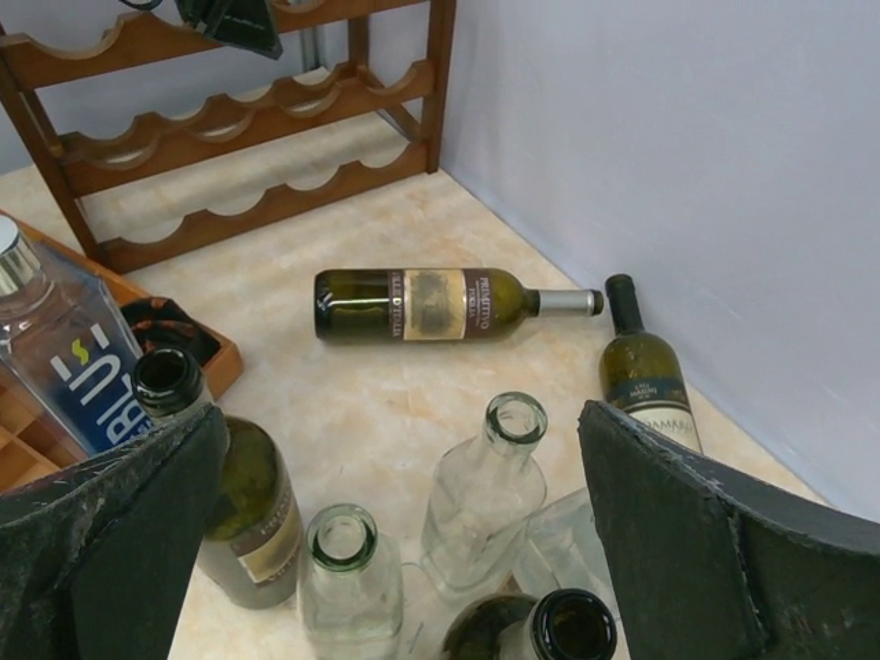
### Does the left side of the frame lie nearer to the blue bottle seen at x=30, y=315 than the right side does?
Options: yes | no
yes

### After turning this image 90 degrees to the right, is the blue bottle seen at x=30, y=315 in the top or bottom half?
Options: bottom | top
top

### Dragging both straight at the camera, does the blue bottle seen at x=30, y=315 reach it after the wine bottle seen at x=403, y=303?
Options: yes | no
no

### If pixel size alone were used to judge real size, would that method overestimate or underestimate the wine bottle seen at x=403, y=303 relative to the blue bottle seen at x=30, y=315?
Options: underestimate | overestimate
underestimate

